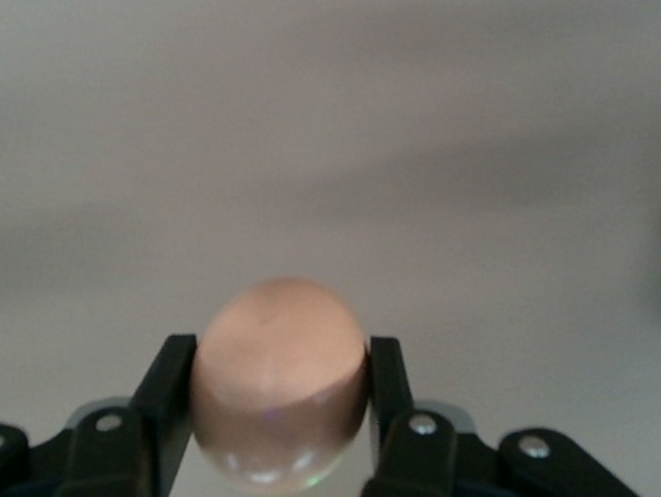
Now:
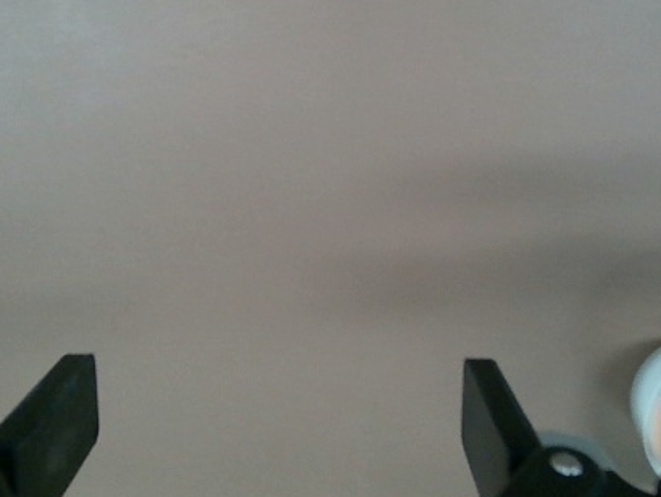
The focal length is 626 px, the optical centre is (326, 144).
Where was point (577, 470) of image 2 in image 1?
on the gripper
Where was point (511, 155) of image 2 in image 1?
out of view
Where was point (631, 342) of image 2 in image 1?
out of view
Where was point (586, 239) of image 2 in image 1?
[659, 55]
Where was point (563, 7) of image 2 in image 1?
out of view
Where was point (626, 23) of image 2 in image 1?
out of view
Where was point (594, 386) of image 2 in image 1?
out of view
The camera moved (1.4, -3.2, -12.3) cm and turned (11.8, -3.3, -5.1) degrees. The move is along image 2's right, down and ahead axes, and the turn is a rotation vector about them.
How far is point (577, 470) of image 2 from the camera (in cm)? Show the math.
Same point in image 1: it moves with the camera, so can't triangulate
Estimated depth: about 10.1 cm
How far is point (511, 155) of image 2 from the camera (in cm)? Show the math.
Same point in image 1: out of view, so can't triangulate
Estimated depth: about 44.8 cm
